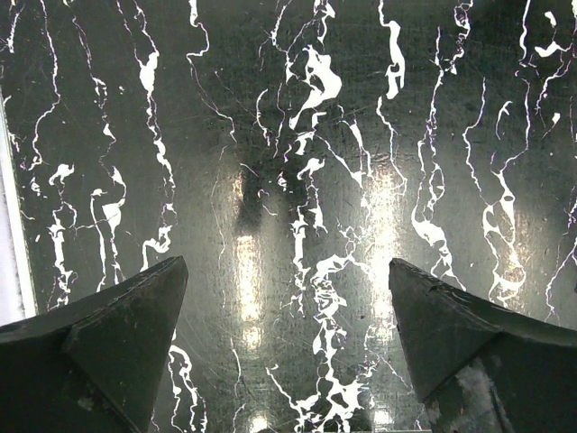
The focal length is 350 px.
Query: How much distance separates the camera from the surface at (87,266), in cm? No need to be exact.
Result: 28cm.
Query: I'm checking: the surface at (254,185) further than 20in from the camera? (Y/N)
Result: N.
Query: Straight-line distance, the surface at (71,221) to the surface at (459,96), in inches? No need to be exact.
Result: 12in.
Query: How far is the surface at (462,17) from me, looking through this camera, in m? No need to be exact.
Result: 0.24m.
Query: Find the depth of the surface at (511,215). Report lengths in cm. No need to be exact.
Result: 27cm.
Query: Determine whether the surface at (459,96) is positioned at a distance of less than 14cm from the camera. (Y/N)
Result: N.
